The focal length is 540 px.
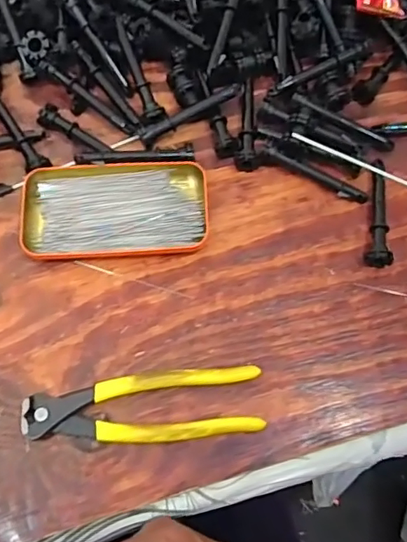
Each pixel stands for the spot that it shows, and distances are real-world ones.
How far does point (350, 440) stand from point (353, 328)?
0.271 ft

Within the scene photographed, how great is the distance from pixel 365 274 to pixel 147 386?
19.0 centimetres

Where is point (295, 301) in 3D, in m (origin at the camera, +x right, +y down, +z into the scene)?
(0.072, 0.024, 0.420)

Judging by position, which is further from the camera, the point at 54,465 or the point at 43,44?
the point at 43,44

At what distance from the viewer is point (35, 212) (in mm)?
432

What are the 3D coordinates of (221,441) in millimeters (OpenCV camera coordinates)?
(13, 122, 385)

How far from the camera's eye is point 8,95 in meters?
0.49

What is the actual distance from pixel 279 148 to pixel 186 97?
0.09 meters

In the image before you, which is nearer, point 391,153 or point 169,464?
point 169,464

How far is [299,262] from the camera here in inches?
16.96

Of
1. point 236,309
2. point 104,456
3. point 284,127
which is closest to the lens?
point 104,456

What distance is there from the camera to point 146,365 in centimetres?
40.3

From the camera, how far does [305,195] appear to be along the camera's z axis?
1.481 feet

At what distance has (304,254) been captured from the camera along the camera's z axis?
1.423ft

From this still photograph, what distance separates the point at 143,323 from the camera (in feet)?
1.36

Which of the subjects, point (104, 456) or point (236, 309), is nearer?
point (104, 456)

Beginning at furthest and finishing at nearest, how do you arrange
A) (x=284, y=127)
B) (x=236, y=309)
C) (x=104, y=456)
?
(x=284, y=127) → (x=236, y=309) → (x=104, y=456)

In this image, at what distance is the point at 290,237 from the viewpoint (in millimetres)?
437

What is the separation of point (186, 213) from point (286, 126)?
115 millimetres

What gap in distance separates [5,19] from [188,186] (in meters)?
0.22

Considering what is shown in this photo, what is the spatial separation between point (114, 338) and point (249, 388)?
0.11 meters

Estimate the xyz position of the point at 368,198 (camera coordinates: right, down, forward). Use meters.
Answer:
(0.134, -0.059, 0.440)

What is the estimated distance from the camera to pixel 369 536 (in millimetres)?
1111
